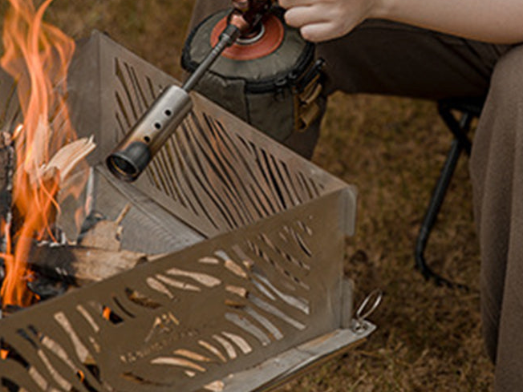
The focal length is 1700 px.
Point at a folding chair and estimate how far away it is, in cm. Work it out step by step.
Pixel: (460, 144)
Opposite edges: (424, 277), (463, 98)
Size in the image = √((463 - 424)² + (277 - 98)²) = 183 px
Physical size ≈ 25.2 cm
Depth = focal length × physical size / size in the image = 1700 × 25.2 / 183 = 234.1 cm
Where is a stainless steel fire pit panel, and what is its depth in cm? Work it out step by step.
Pixel: (204, 154)
Opposite edges: (100, 86), (350, 233)
Size in the image = √((350 - 100)² + (233 - 86)²) = 290 px
Physical size ≈ 33.3 cm
Depth = focal length × physical size / size in the image = 1700 × 33.3 / 290 = 195.2 cm
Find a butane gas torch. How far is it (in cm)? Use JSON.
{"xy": [179, 96], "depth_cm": 179.9}
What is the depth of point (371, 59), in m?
2.168
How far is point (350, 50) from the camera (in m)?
2.158
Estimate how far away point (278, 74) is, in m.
1.863
